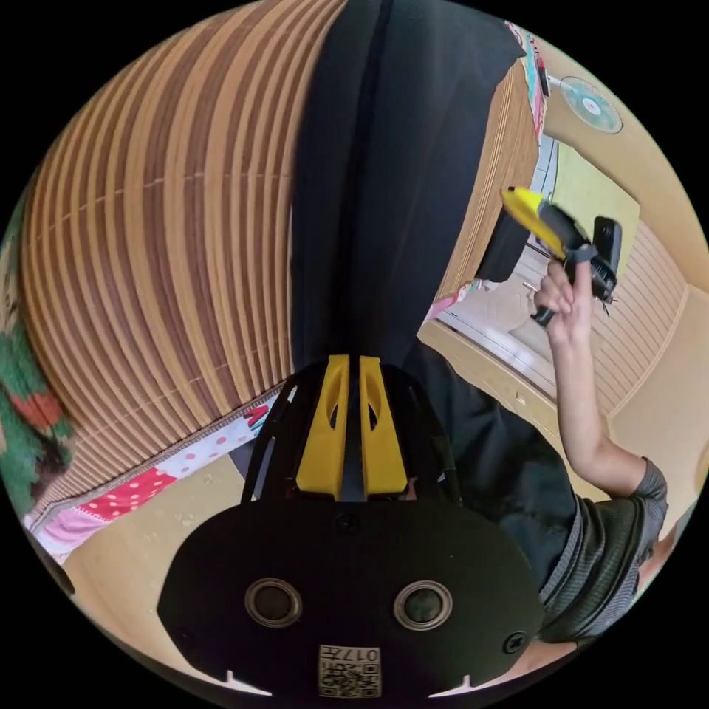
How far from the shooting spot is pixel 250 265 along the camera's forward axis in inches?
5.08

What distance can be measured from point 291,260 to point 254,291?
0.039 meters

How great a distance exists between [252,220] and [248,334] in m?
0.090

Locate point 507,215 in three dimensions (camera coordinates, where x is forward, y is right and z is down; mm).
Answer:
(597, 627, -612)

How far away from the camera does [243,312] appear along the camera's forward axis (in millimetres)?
145

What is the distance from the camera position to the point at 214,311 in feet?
0.411

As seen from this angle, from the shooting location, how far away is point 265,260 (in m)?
0.136

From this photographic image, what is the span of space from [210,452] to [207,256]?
8.00 inches

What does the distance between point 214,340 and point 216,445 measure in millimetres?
131

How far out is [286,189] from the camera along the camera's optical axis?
4.38 inches

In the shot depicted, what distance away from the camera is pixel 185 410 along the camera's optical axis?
14.0cm

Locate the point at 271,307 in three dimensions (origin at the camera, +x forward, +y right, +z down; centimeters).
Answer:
(16.5, -7.3, -4.6)

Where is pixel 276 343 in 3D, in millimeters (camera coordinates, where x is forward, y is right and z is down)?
(191, -78, -19)

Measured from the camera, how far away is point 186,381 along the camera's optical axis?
0.429 feet

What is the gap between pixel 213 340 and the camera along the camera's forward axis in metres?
0.135

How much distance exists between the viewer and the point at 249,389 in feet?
0.628

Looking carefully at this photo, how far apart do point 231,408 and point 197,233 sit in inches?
6.29

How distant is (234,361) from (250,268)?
7.9cm
